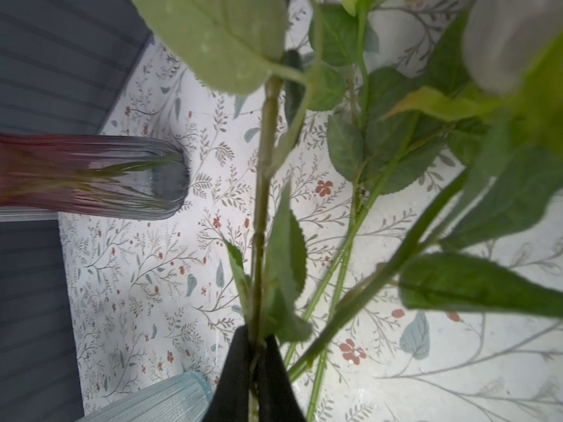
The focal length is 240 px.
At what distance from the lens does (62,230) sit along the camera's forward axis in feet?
2.02

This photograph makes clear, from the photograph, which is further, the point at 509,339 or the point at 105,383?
the point at 105,383

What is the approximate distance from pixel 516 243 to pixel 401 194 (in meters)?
0.06

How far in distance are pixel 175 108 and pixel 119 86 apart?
0.24m

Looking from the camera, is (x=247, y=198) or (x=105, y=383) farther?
(x=105, y=383)

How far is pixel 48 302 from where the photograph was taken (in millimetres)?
597

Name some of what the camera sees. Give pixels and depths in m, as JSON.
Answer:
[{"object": "red-tinted vase", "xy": [57, 175], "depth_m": 0.194}]

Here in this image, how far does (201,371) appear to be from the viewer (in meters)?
0.30

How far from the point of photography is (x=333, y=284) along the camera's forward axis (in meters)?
0.21

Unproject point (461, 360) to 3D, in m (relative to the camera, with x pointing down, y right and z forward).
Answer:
(0.088, 0.112, 0.166)

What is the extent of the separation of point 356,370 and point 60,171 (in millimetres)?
304

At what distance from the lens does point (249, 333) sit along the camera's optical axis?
0.286 feet

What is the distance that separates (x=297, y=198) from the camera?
22.1 centimetres

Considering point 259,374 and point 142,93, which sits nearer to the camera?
point 259,374

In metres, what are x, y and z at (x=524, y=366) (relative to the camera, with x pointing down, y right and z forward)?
(0.081, 0.135, 0.151)

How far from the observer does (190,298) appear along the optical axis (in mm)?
309

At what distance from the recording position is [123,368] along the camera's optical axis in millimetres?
422

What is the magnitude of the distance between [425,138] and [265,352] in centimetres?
15.7
